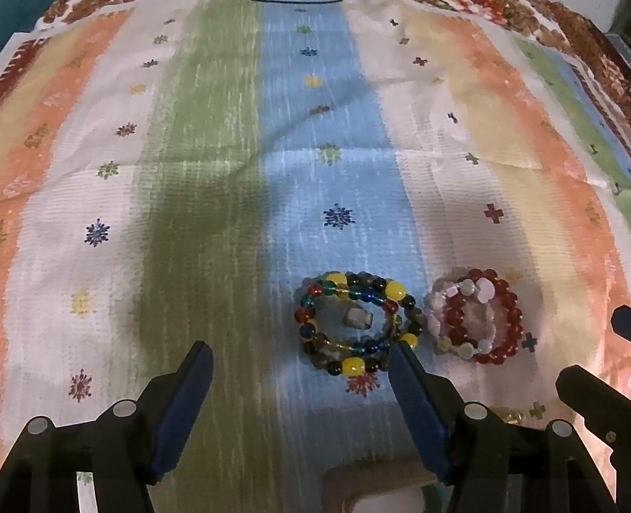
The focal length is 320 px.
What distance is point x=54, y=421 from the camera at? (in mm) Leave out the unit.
142
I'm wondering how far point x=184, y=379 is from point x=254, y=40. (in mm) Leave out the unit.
390
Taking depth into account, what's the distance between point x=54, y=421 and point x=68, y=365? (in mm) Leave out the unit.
44
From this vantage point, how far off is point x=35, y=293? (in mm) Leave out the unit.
177
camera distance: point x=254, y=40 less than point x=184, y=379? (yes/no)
No
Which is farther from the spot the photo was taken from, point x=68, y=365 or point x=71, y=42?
point x=71, y=42
